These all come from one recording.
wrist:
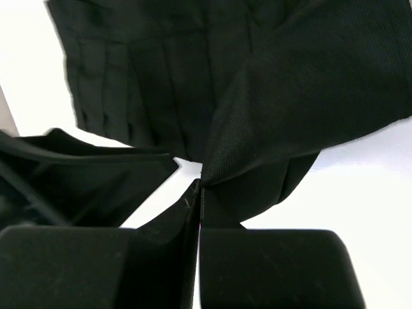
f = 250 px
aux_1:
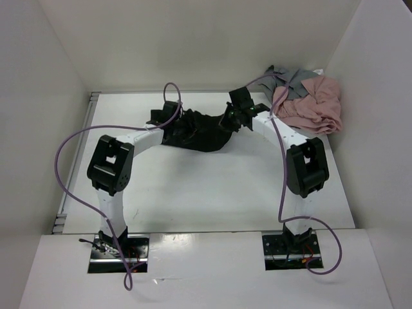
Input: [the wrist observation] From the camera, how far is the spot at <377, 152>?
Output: About 20.4 cm
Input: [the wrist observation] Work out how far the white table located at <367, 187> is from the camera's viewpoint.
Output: About 21.7 cm
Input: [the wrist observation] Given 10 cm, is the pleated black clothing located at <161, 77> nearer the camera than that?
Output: No
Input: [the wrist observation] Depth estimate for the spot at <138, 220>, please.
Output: About 41.8 cm
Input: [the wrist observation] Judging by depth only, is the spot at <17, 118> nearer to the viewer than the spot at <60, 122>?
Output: No
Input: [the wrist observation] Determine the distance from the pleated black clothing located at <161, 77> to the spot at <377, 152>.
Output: About 21.3 cm
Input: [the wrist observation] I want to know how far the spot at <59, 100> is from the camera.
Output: About 43.1 cm
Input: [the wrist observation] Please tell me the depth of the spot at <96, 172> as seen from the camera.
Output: About 17.0 cm
